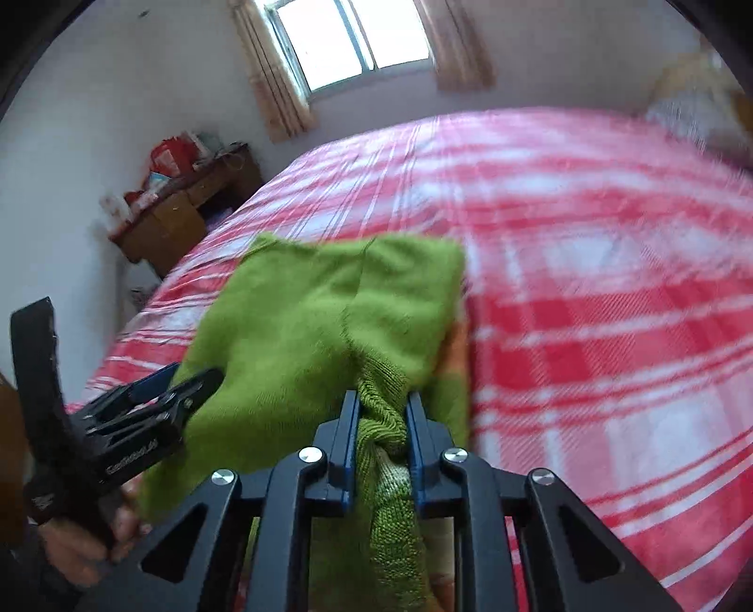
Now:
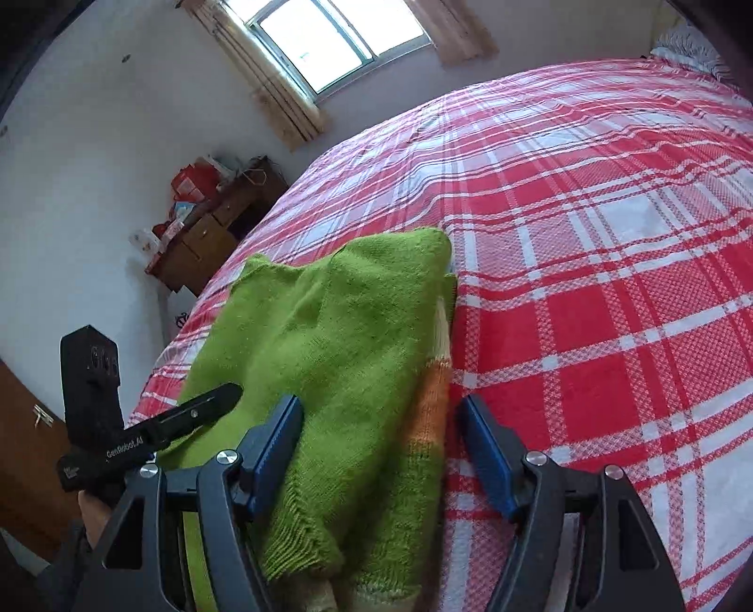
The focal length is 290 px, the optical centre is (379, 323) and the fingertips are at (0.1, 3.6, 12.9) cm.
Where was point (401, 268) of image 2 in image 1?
[429, 270]
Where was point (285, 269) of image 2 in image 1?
[302, 249]
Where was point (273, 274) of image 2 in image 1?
[288, 252]
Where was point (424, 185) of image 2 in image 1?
[426, 200]
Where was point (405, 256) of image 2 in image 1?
[432, 261]
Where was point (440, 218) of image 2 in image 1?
[444, 233]
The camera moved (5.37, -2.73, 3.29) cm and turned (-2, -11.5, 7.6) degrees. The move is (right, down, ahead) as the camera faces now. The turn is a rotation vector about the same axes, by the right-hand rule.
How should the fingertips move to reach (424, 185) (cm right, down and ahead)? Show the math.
Match in image 1: (426, 200)
Lens distortion: small
Without the rotation = (426, 200) rotated by (2, 11.5, -7.6) degrees = (471, 172)
Parallax in x = 471 - 424 = 47 px
Pixels from centre = 471 - 379 = 92 px
Depth = (focal length * move right - pixels from centre * move ahead) / parallax = (290 * 5.37 - 92 * 3.29) / 47 = (1557.3 - 302.68) / 47 = 1254.62 / 47 = 26.7 cm
Right of the camera ~ 4.5 cm
Down from the camera ~ -13.9 cm
Offset = (right, down, depth) - fingertips = (4.5, -13.9, 26.7) - (0.1, 3.6, 12.9) = (4.4, -17.5, 13.8) cm
Between the fingers? no
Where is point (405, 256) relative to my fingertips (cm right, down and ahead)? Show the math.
Match in image 1: (432, 261)
Lens distortion: small
Without the rotation = (432, 261) rotated by (2, 11.5, -7.6) degrees = (486, 236)
Parallax in x = 486 - 405 = 81 px
Pixels from centre = 486 - 379 = 107 px
Depth = (focal length * move right - pixels from centre * move ahead) / parallax = (290 * 5.37 - 107 * 3.29) / 81 = (1557.3 - 352.03) / 81 = 1205.27 / 81 = 14.9 cm
Right of the camera = (x - centre x) * depth / focal length = (405 - 379) * 14.9 / 290 = 1.3 cm
Down from the camera = (y - centre y) * depth / focal length = (256 - 323) * 14.9 / 290 = -3.4 cm
Offset = (right, down, depth) - fingertips = (1.3, -3.4, 14.9) - (0.1, 3.6, 12.9) = (1.2, -7.0, 2.0) cm
Between the fingers? no
